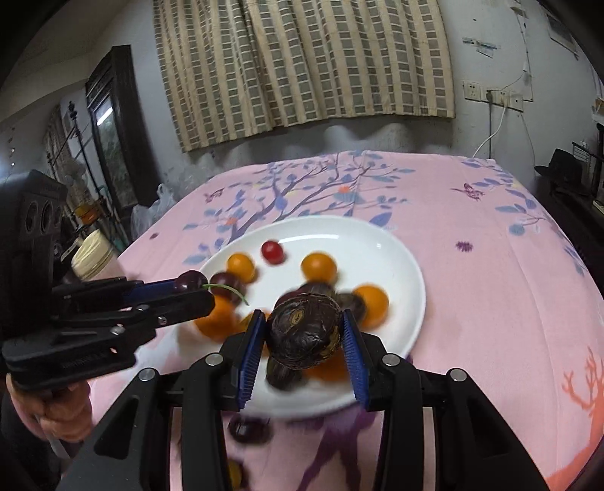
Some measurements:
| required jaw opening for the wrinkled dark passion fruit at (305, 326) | 3.6 cm. |
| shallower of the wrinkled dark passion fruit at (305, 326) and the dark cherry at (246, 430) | The wrinkled dark passion fruit. |
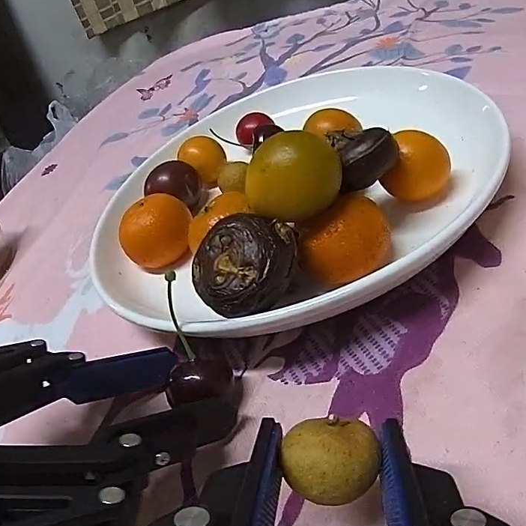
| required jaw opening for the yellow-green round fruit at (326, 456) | 2.4 cm. |
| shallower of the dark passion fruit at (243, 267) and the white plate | The dark passion fruit. |
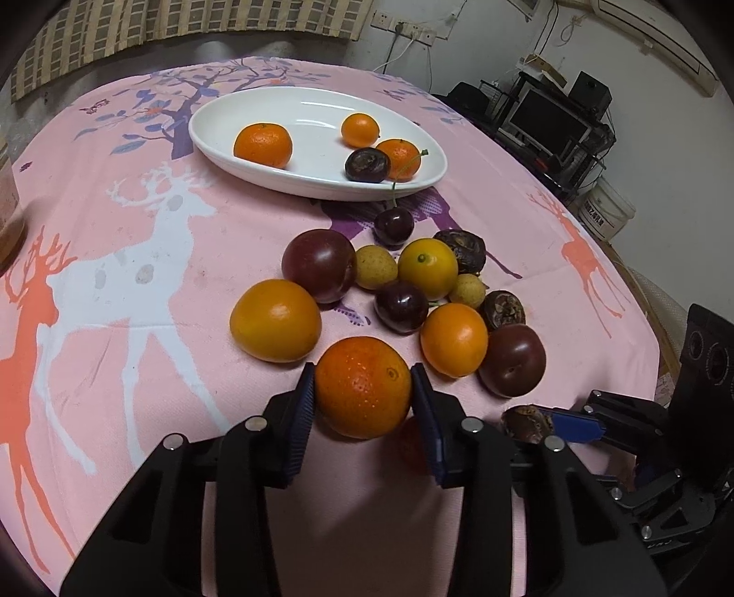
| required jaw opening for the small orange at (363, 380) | 3.6 cm. |
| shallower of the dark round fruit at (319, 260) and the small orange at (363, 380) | The small orange. |
